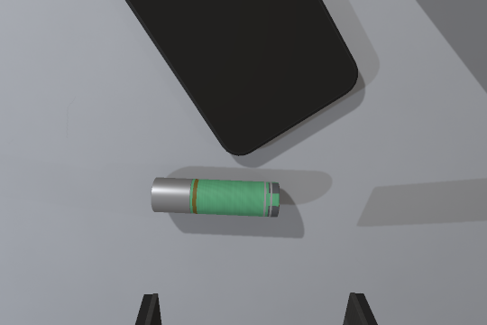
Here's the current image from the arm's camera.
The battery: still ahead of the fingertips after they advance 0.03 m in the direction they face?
yes

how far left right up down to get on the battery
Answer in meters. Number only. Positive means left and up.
(+0.016, +0.024)

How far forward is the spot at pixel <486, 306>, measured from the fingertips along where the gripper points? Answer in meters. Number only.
0.042

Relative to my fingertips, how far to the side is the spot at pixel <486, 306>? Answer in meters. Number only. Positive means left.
-0.142

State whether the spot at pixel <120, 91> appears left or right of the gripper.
left

